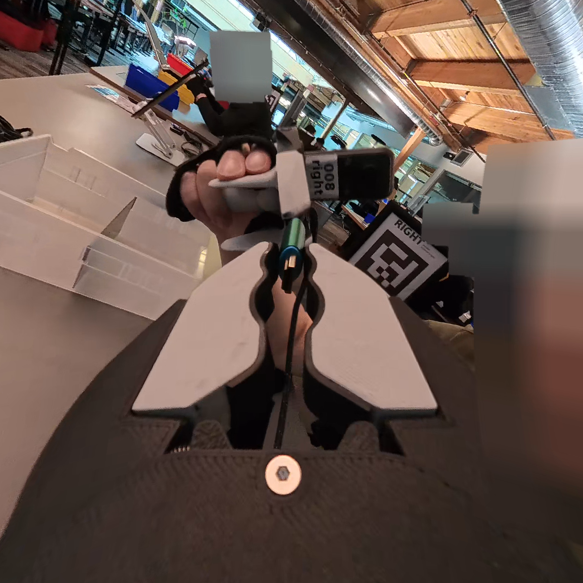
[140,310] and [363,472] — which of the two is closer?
[363,472]

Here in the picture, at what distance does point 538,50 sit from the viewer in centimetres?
226.9

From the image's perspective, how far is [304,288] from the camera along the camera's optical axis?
19.4 cm

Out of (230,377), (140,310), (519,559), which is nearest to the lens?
(519,559)

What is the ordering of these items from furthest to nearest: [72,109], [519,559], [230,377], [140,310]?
[72,109] > [140,310] > [230,377] > [519,559]

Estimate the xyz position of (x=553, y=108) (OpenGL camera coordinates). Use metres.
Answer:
(2.735, 1.914, -2.945)

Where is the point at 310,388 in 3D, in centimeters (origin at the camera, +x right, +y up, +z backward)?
(0.5, -2.4, -7.7)

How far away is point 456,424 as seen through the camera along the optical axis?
2.52 inches

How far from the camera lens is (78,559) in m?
0.044

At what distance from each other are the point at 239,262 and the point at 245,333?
37 mm

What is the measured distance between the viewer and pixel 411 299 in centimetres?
86.8

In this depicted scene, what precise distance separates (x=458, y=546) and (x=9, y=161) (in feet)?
1.827

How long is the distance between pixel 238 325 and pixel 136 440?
35 millimetres

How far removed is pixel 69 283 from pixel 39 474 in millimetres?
404

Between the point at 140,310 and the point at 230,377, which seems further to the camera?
the point at 140,310

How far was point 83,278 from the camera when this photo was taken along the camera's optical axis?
14.80 inches

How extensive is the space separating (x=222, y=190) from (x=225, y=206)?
1.2 cm

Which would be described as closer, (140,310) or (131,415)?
(131,415)

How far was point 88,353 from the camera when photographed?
341mm

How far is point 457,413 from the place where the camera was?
66 millimetres

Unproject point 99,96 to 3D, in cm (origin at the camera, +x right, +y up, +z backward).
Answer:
(-80.8, 82.3, -119.3)

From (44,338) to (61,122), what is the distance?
78.9 centimetres

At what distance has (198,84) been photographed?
2038 millimetres
